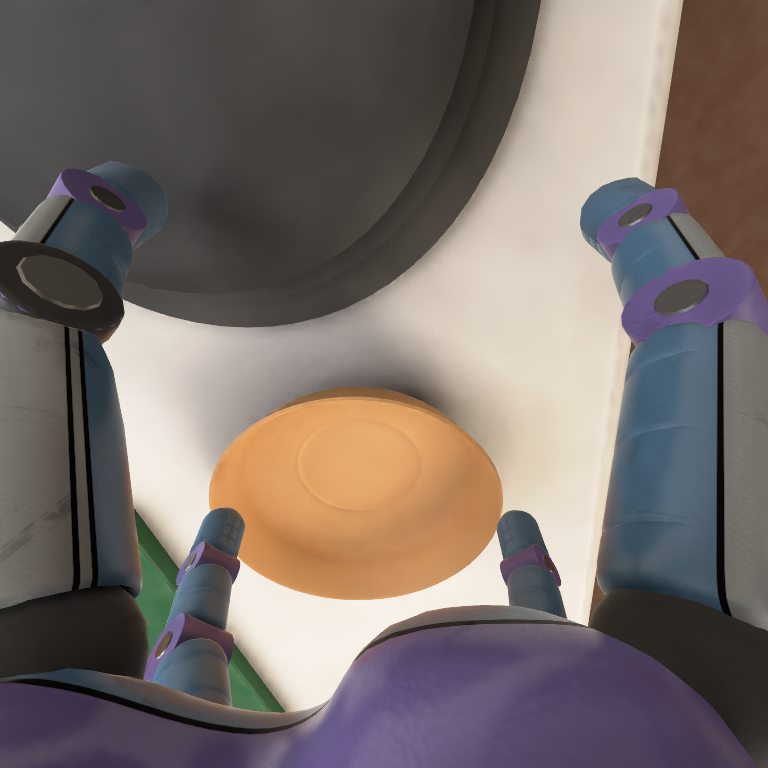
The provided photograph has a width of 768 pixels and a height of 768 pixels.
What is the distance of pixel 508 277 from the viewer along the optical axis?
0.741ft

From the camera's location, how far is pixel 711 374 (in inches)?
2.43

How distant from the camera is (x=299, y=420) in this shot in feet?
0.850

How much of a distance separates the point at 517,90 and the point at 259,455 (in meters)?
0.247

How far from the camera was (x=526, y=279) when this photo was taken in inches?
8.92

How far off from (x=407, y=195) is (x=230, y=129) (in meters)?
0.075

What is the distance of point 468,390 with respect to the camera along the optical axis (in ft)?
0.870

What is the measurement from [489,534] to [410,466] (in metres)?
0.070

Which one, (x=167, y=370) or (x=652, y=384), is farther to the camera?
(x=167, y=370)

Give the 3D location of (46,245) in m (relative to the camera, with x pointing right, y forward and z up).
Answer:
(-0.064, 0.075, 0.026)

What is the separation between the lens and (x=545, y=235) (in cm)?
21.4

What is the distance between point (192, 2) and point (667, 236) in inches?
6.08

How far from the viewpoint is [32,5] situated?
123mm

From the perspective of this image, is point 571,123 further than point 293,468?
No

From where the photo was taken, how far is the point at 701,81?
0.762 meters

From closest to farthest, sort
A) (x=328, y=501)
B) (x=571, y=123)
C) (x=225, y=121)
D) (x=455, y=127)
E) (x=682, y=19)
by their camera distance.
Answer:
1. (x=225, y=121)
2. (x=455, y=127)
3. (x=571, y=123)
4. (x=328, y=501)
5. (x=682, y=19)

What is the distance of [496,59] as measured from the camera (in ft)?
0.542

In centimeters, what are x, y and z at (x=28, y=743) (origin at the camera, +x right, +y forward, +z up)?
(-3.0, 3.3, -3.0)

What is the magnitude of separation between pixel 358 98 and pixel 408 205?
0.050m

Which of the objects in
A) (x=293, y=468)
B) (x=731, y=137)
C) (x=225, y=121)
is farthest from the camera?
(x=731, y=137)

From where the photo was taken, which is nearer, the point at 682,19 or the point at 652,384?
the point at 652,384

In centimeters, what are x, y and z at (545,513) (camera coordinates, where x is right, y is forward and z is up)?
(13.5, 33.0, -10.8)

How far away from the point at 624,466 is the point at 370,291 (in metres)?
0.174
